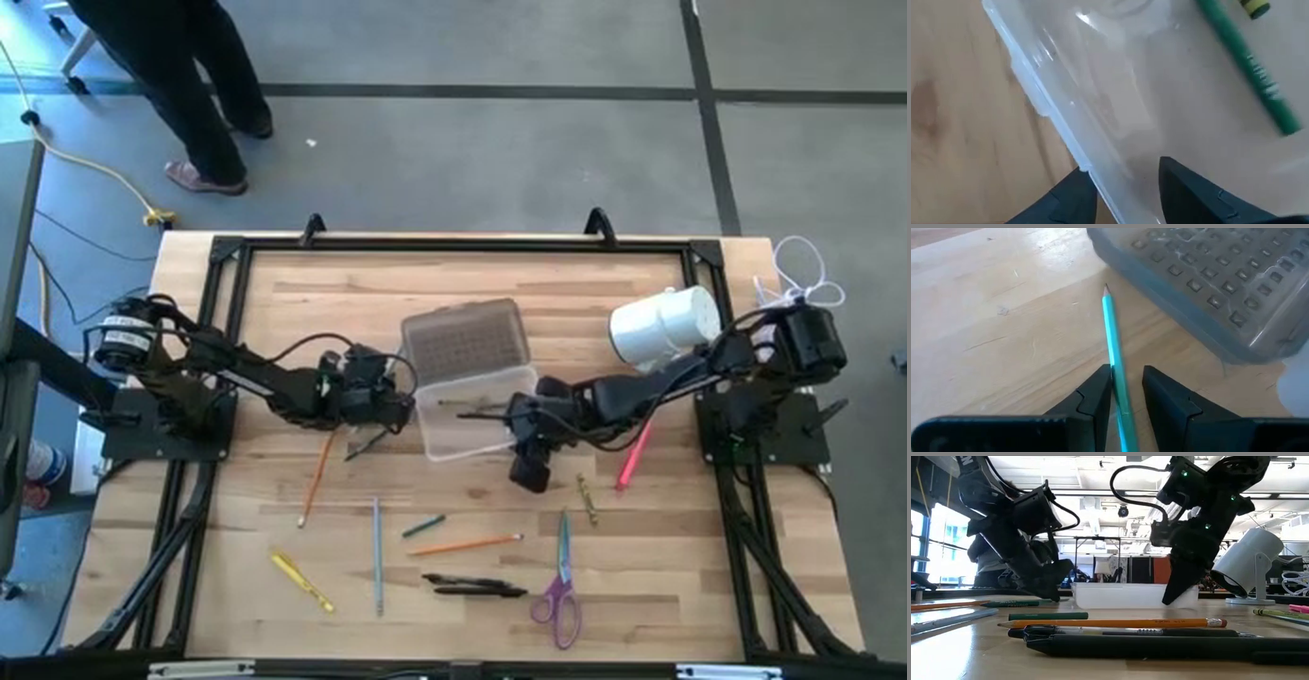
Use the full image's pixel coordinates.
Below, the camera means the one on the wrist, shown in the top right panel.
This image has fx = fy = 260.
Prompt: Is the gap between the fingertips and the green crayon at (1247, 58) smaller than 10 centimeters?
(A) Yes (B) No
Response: (A)

